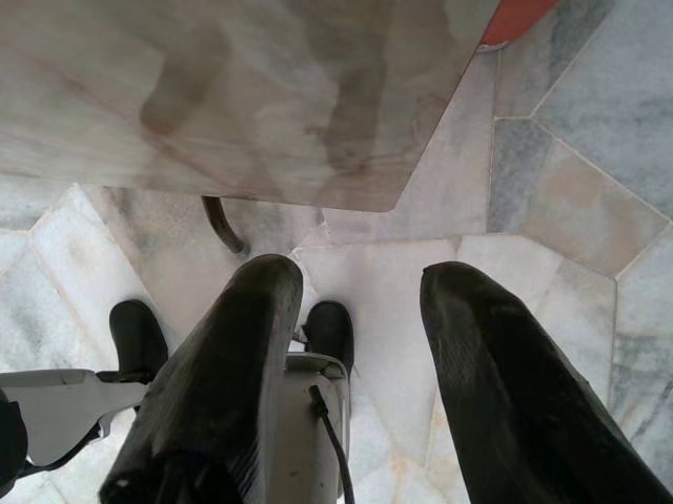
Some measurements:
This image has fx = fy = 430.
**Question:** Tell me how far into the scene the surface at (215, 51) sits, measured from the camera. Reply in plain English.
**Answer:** From where the picture was taken, the surface at (215, 51) is about 0.145 m away.

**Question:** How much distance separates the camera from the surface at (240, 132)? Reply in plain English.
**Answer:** The range from the camera to the surface at (240, 132) is 0.207 m.

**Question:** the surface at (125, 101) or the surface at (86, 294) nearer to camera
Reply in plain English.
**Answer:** Between the surface at (125, 101) and the surface at (86, 294), the one more in the foreground is the surface at (125, 101).

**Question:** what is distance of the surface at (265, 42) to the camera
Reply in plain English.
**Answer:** The z-distance from the camera to the surface at (265, 42) is 0.136 m.

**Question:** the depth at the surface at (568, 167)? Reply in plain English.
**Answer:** The camera depth at the surface at (568, 167) is 0.624 m.

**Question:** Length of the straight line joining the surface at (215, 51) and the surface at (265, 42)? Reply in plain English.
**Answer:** The Euclidean distance from the surface at (215, 51) to the surface at (265, 42) measures 0.020 m.

